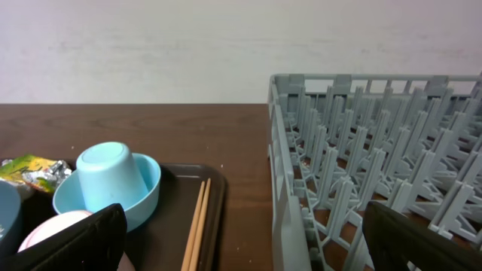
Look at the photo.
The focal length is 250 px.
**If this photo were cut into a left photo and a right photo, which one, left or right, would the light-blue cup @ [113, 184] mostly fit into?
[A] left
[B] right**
A

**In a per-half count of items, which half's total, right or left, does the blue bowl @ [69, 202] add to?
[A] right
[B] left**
B

